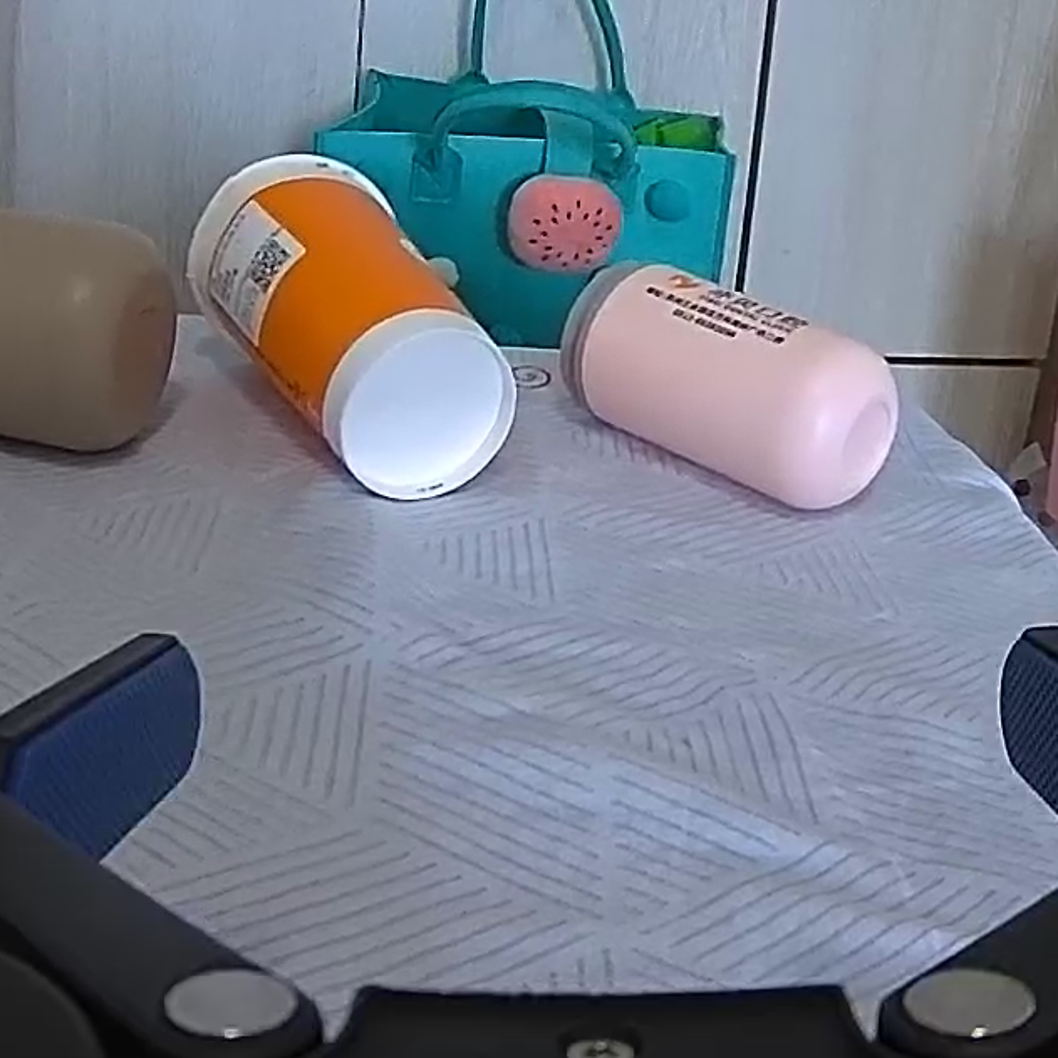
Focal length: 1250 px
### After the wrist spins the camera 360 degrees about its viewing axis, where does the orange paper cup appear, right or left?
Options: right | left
left

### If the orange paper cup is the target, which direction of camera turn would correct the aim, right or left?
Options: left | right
left

